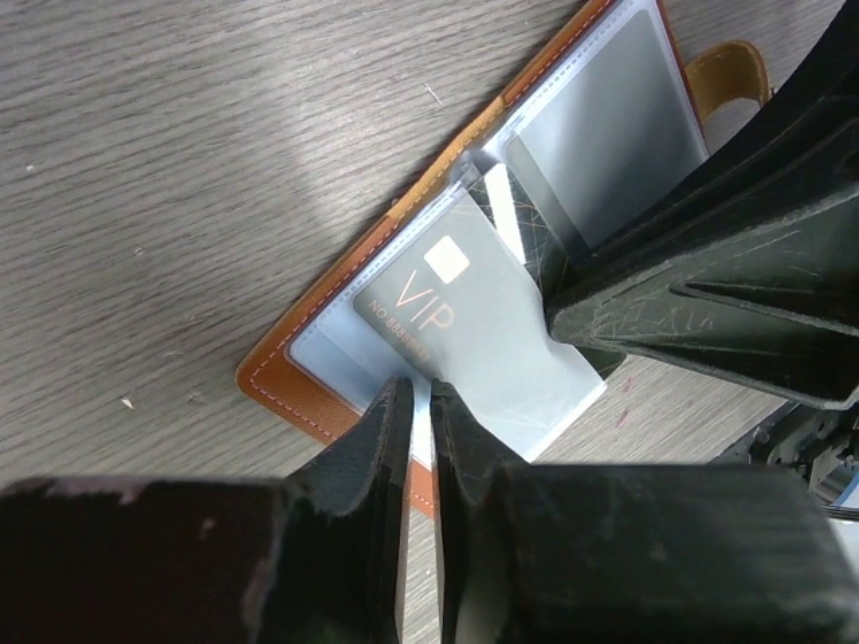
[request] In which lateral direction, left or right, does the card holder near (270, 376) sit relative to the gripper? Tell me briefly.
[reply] Hmm, left.
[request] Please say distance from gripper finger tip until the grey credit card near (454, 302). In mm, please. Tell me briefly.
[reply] About 26 millimeters from the grey credit card near (454, 302).
